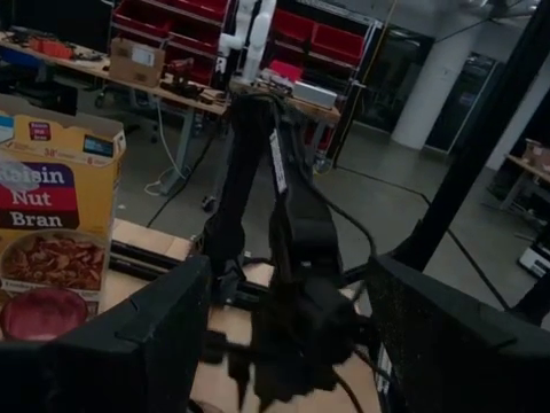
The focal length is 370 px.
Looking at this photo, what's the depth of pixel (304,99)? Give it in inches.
Estimated at 102.4in.
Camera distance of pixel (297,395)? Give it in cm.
It's roughly 40.5cm from the lens.
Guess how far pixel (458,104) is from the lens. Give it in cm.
Depth: 582.3cm.
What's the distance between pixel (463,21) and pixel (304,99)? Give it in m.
It's about 4.130m.
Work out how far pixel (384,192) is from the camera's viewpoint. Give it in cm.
Looks like 467.9cm.
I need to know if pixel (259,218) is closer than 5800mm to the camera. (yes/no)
yes
